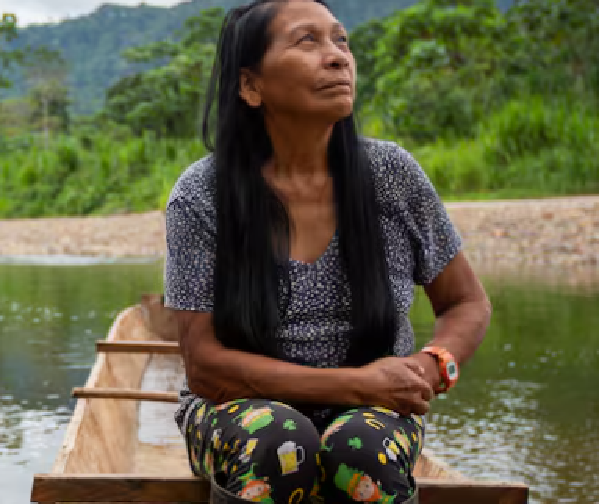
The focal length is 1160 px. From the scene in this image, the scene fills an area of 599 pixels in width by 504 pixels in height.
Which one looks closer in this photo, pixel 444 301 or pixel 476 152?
pixel 444 301

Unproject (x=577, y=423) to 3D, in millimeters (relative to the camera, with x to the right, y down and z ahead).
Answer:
(1230, 756, 5118)

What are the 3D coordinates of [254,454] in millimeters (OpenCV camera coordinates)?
(-67, 300, 1723)

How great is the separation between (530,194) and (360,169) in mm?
13131

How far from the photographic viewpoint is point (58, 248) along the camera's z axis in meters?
17.3

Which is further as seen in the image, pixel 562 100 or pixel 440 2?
pixel 440 2

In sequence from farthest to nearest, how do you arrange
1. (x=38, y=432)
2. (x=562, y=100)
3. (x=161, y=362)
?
(x=562, y=100) > (x=161, y=362) > (x=38, y=432)

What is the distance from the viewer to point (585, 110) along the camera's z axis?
15.8m

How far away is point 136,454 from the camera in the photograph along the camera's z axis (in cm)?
441

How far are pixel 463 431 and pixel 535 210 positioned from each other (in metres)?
8.73

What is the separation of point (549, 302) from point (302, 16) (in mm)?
7403

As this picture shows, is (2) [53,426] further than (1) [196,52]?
No

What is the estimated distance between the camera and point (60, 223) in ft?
66.8

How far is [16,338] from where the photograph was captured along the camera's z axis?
7.86 m

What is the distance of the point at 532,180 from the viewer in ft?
50.4

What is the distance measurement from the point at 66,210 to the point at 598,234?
1290 centimetres

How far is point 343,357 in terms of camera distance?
79.5 inches

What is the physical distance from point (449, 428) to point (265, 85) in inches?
130

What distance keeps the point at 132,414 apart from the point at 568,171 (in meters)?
11.2

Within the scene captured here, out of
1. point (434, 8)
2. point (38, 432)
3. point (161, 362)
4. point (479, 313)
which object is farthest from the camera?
point (434, 8)

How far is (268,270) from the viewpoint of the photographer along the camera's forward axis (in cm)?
195

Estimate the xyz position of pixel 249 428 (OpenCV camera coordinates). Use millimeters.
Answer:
(-76, 266, 1762)

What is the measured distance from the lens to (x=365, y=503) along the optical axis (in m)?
1.74
